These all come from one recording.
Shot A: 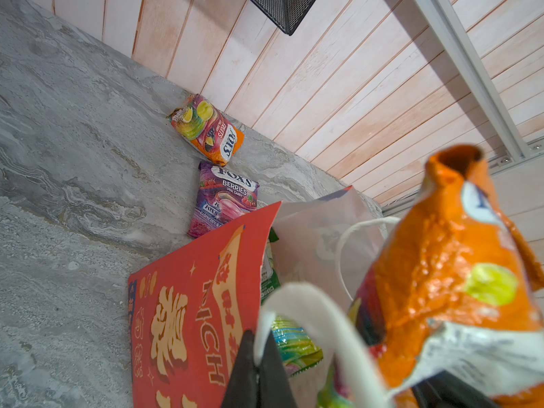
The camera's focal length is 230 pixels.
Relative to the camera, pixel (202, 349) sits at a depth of 13 centimetres.
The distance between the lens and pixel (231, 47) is 44 centimetres.
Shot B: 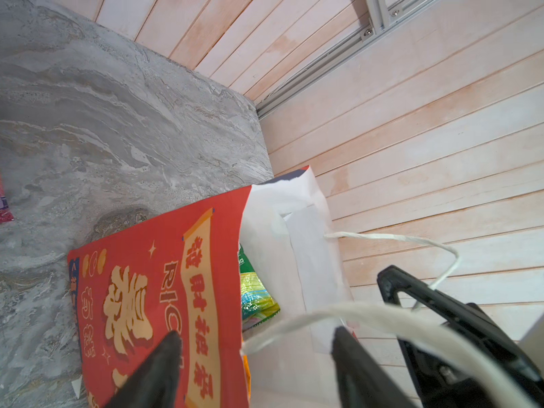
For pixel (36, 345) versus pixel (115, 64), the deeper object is pixel (115, 64).
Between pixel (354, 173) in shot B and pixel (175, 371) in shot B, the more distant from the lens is pixel (354, 173) in shot B.
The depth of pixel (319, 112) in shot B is 70 centimetres.
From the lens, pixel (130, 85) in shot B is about 39 centimetres away.
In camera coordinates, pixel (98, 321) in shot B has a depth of 19 centimetres.
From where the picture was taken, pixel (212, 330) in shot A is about 12 centimetres away.
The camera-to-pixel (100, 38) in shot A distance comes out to 40 centimetres.
